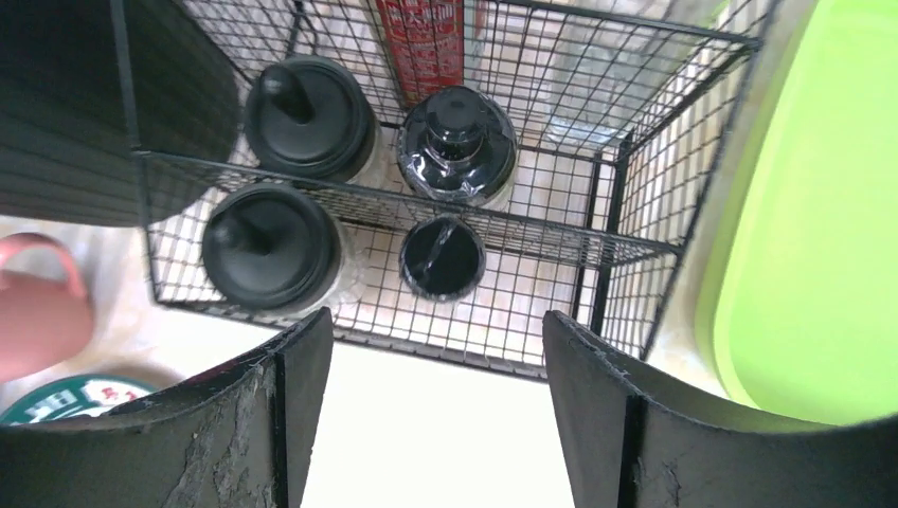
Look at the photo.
From the camera's view, does the gripper sit left or right of the black lid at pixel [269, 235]?
=> right
Seen from the wrist camera, is moving the black lid toward the black-capped container at pixel [456, 147] a move to the right or to the left?
=> right
Is 20 cm of forward travel too little to carry the fingertips to the point where they line up with the black-capped container at pixel [456, 147]? (yes/no)
=> no
In the image, to move the black-capped container at pixel [456, 147] to the black lid, is the direction down or up?
=> down
